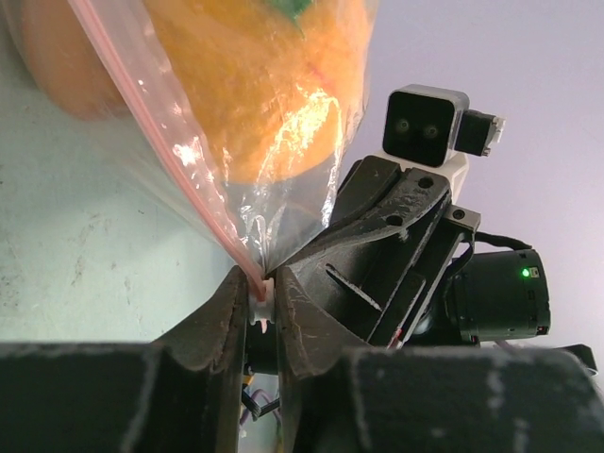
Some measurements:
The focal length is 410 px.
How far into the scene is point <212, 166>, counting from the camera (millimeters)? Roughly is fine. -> about 114 mm
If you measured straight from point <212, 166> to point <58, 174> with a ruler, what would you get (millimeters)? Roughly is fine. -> about 72 mm
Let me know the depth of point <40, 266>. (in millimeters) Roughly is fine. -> about 137 mm
